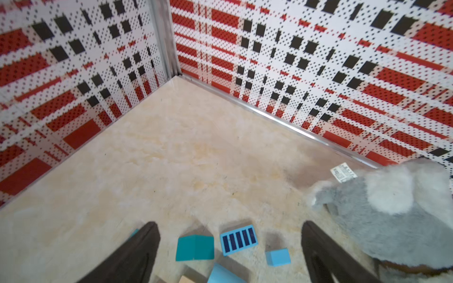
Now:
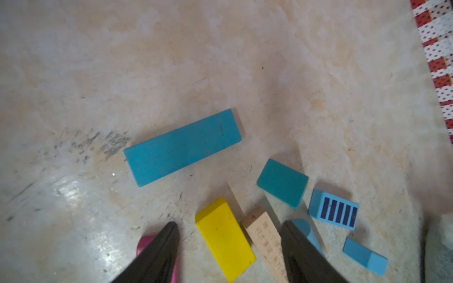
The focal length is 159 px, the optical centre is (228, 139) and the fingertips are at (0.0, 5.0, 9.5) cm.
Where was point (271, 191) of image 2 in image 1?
[187, 258]
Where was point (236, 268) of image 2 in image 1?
out of view
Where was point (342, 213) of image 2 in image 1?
[241, 238]
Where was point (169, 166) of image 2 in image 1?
out of view
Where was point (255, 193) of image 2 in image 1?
[178, 267]
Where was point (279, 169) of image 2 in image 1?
[186, 241]
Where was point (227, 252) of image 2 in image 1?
out of view
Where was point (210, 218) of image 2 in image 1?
out of view
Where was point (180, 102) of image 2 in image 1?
[109, 244]
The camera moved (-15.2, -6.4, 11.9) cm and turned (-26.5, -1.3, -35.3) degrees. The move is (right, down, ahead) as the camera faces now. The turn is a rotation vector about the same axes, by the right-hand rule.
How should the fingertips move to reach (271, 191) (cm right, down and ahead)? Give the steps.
In image 1: (187, 258)
Lens distortion: small
With the camera's turn undone = (187, 258) rotated by (26.5, 1.3, 35.3) degrees = (165, 136)
Parallax in x = 165 - 271 = -106 px
Pixels from centre = 165 - 228 = -63 px
Depth = (focal length * move right - pixels from centre * move ahead) / parallax = (159 * (-15.2) - (-63) * 11.9) / (-106) = (-2416.8 - (-749.7)) / (-106) = -1667.1 / (-106) = 15.7 cm
Right of the camera ~ 4.2 cm
Down from the camera ~ 4.8 cm
From the fingertips = (right, down, depth) - fingertips = (4.2, 4.8, 15.7) - (0.0, 5.0, 9.5) = (4.2, -0.2, 6.2) cm
Between the fingers? no
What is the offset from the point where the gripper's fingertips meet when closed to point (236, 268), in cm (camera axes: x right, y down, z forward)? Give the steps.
In image 1: out of view, so can't triangulate
Depth by eye ~ 13.7 cm
Right of the camera ~ 0.7 cm
Down from the camera ~ 10.4 cm
From the fingertips = (right, down, depth) - fingertips = (0.7, 10.4, 13.7) - (0.0, 5.0, 9.5) = (0.7, 5.4, 4.2) cm
Between the fingers? no
